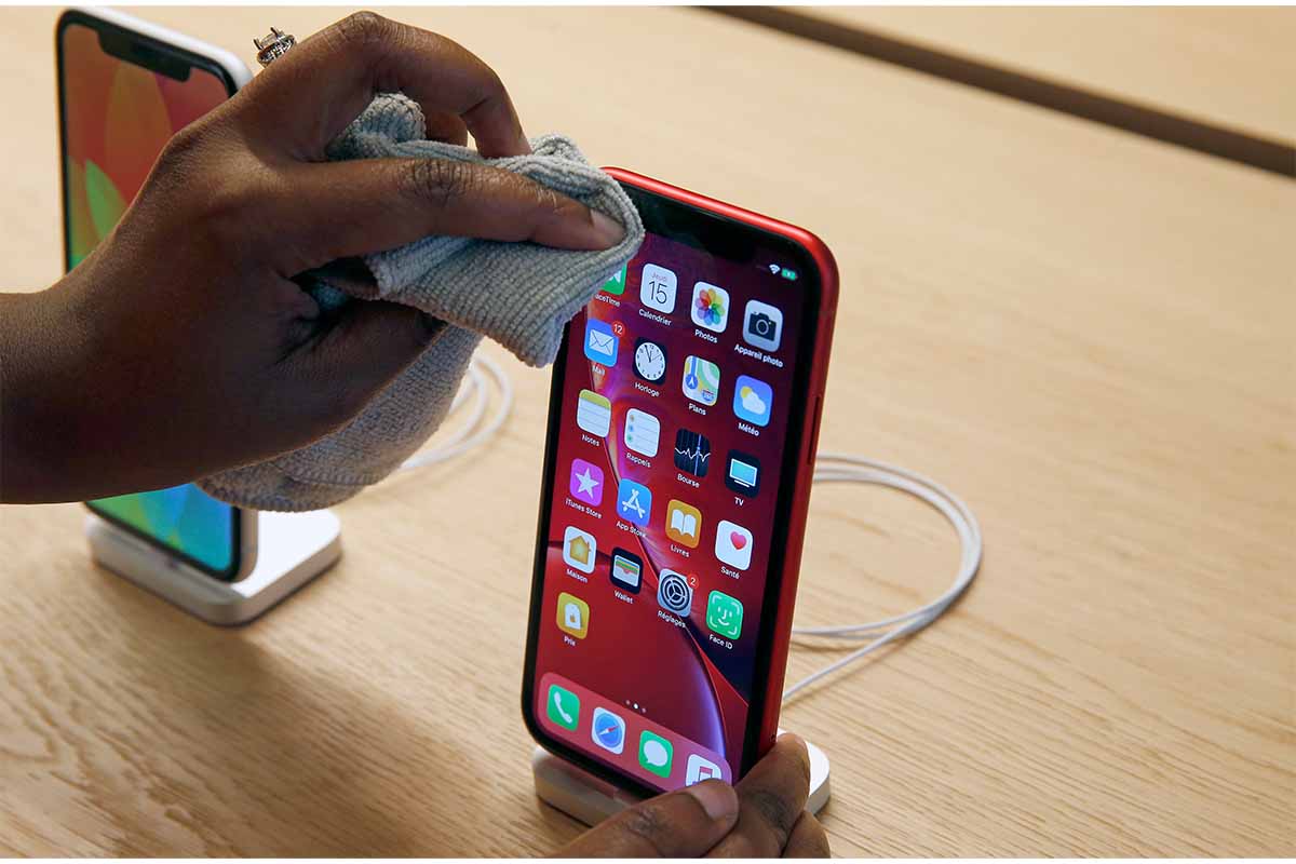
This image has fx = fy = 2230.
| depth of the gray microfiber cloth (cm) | 56.2 |
